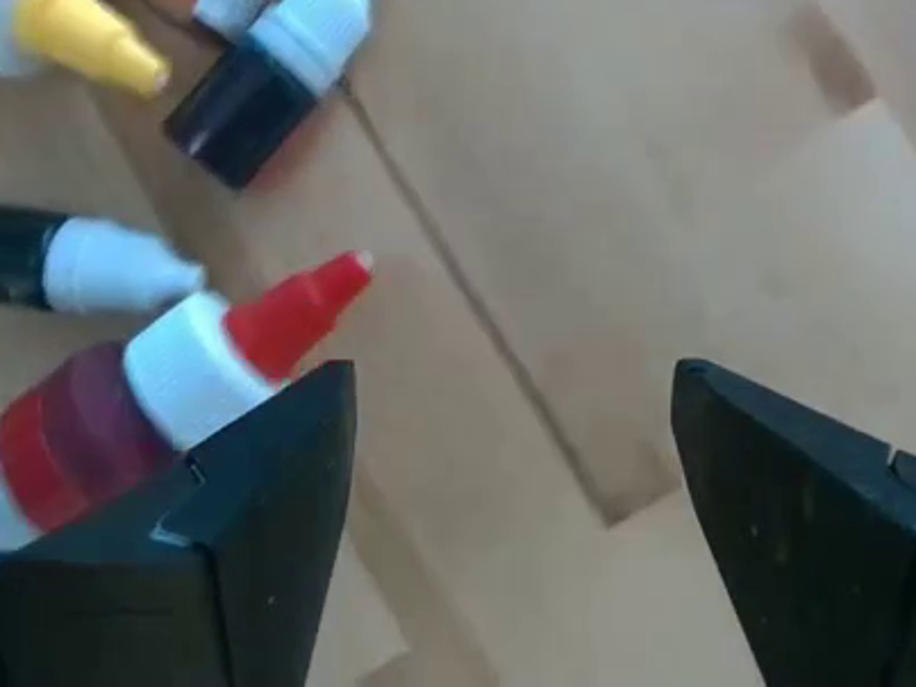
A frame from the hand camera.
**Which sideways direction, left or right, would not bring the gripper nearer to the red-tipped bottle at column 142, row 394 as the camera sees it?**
right

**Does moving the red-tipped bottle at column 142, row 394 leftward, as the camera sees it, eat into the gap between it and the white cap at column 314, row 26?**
no

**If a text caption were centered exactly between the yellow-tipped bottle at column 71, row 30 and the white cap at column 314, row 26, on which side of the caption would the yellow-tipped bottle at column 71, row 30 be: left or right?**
left

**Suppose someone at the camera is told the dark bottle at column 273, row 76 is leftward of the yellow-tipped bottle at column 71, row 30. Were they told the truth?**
no

